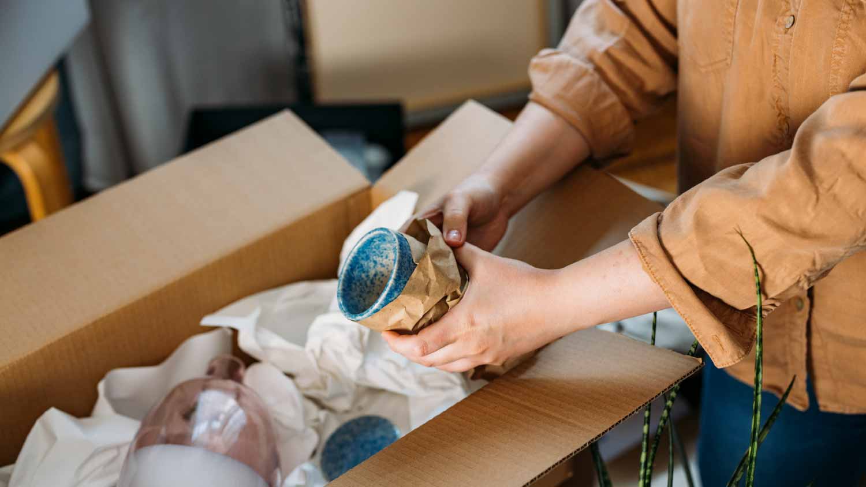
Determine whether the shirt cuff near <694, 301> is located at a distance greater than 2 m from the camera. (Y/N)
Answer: N
